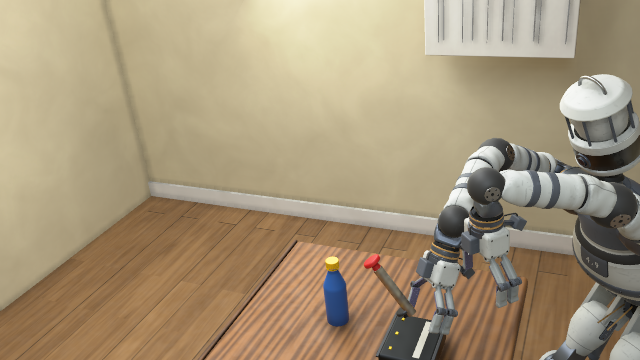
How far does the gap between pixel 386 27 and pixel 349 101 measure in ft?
1.44

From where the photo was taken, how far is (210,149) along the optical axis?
11.918ft

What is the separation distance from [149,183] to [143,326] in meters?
1.35

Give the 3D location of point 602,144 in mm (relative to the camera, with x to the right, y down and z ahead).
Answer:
(617, -78, 1315)

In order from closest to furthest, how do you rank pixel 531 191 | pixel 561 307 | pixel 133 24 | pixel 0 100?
pixel 531 191, pixel 561 307, pixel 0 100, pixel 133 24

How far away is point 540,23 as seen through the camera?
2.36 meters

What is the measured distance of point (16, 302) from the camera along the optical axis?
3072 mm

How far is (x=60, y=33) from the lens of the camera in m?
3.18

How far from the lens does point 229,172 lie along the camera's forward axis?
3656mm

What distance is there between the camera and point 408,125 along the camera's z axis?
3033mm

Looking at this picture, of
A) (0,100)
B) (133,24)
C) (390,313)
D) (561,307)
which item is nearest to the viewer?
(390,313)

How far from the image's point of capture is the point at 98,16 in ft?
11.19

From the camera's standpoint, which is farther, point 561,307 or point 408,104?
point 408,104

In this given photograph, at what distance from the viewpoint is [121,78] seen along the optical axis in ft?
11.90

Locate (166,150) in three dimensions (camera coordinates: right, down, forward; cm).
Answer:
(-96.5, -18.5, 378.2)

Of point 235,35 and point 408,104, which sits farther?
point 235,35

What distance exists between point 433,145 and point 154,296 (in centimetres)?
158.9

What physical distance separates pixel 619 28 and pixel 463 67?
2.151ft

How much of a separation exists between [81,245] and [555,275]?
2569mm

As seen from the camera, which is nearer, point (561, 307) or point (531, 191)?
point (531, 191)

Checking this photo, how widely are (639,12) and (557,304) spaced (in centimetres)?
126.7

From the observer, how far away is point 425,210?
3222 millimetres

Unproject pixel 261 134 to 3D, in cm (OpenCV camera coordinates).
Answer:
(-33.3, -25.9, 342.8)
